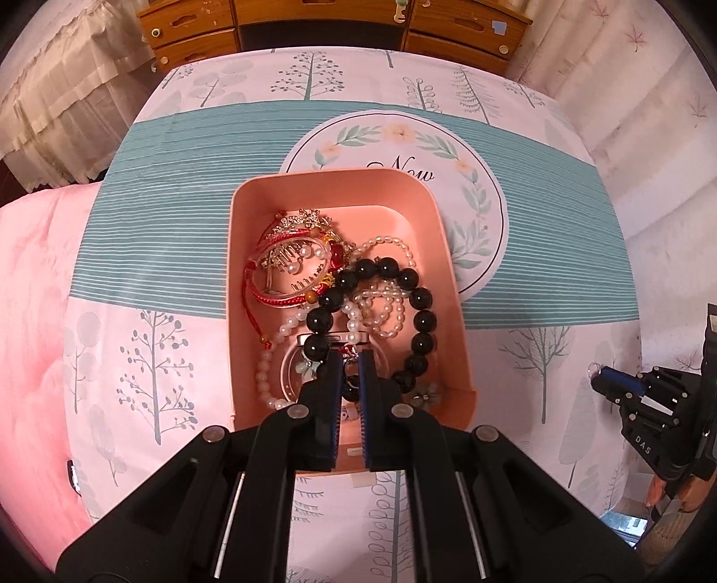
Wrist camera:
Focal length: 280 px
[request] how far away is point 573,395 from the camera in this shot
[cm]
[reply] 20.0 centimeters.
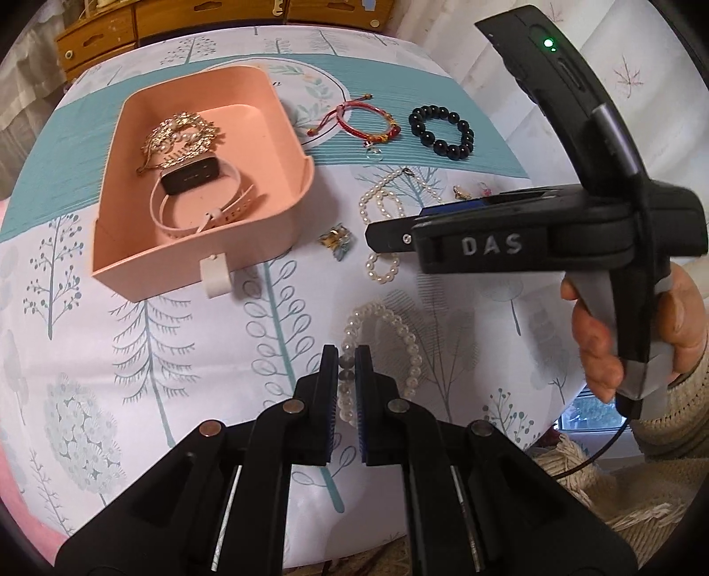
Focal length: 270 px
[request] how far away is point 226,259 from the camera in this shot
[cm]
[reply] 14.9 centimeters.
